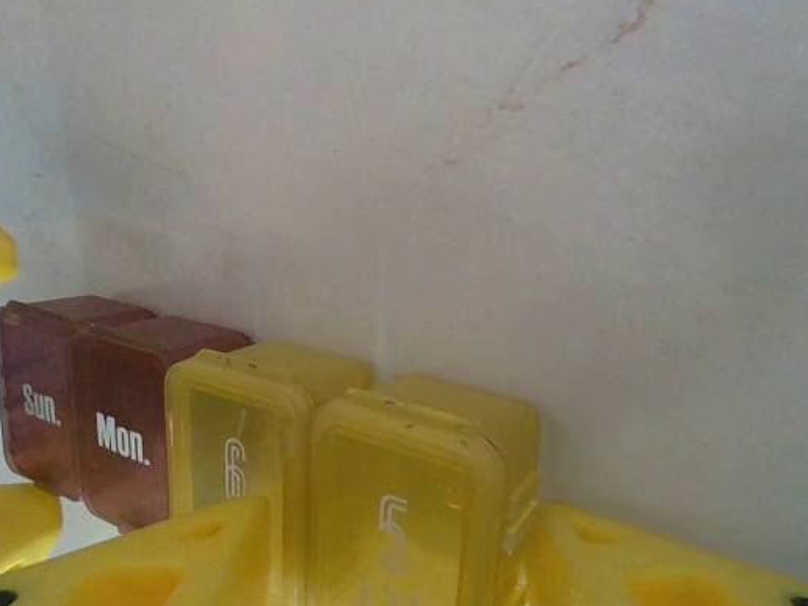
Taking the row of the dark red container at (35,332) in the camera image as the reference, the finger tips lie below it.
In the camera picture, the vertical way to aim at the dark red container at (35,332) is up.
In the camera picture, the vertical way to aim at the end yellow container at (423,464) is up.
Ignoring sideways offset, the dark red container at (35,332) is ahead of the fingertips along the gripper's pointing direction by 3 cm.
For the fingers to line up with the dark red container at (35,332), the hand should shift 7 cm to the left.
